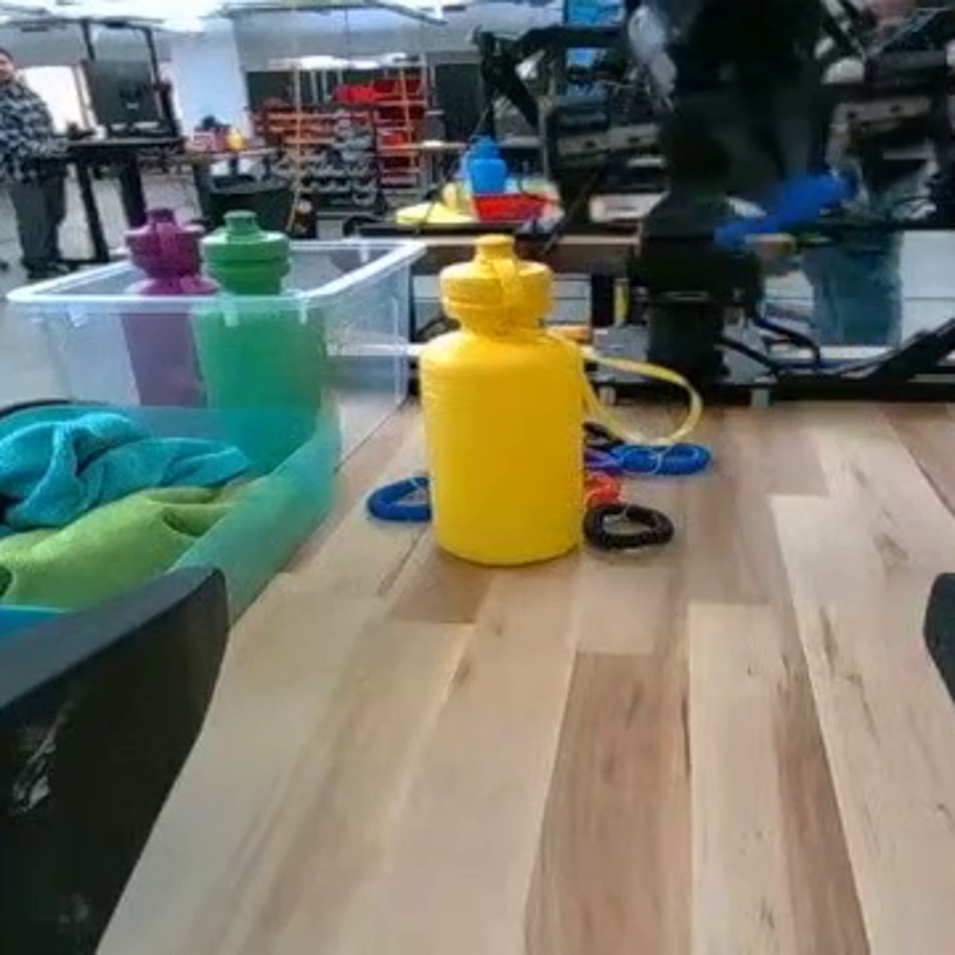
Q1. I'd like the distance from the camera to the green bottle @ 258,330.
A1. 22.5 in.

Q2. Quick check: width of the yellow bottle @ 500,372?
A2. Something like 3.4 in.

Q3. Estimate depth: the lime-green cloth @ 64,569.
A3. That's 15.6 in.

